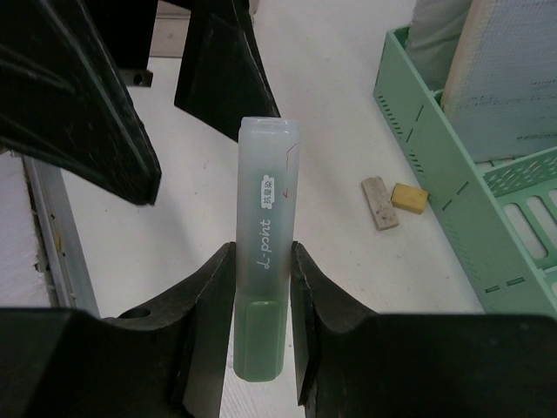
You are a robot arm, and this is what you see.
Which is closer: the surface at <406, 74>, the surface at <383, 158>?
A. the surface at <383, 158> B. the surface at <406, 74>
B
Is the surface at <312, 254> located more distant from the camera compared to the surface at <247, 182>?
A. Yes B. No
A
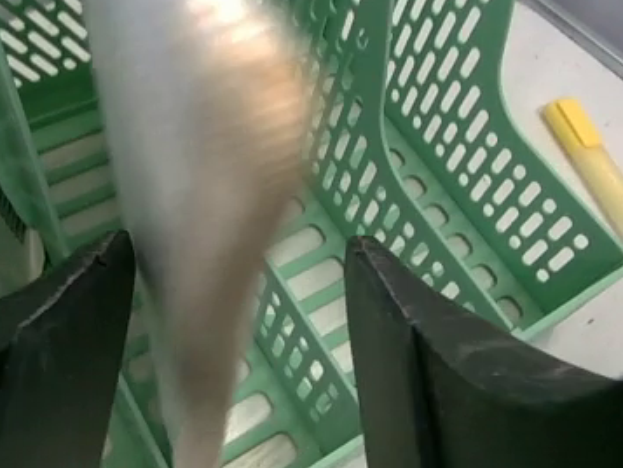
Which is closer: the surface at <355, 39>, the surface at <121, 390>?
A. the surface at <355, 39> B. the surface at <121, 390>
B
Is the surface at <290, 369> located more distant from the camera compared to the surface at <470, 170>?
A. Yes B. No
B
